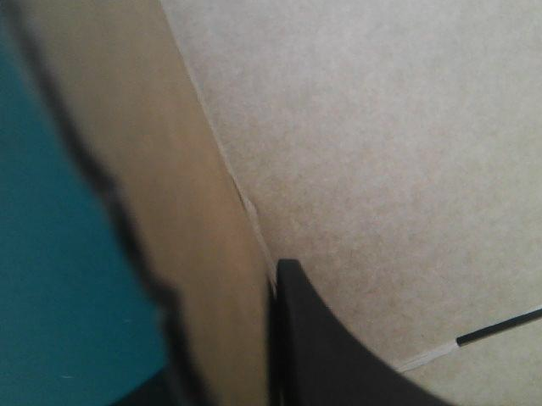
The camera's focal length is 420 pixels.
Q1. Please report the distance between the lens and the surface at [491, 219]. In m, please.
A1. 0.167

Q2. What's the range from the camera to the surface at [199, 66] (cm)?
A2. 16.0

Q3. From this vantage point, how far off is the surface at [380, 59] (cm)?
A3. 15.2

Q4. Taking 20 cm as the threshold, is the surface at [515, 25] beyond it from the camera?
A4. nope

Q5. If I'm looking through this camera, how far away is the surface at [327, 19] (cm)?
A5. 15.0

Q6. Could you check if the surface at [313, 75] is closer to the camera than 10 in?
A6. yep

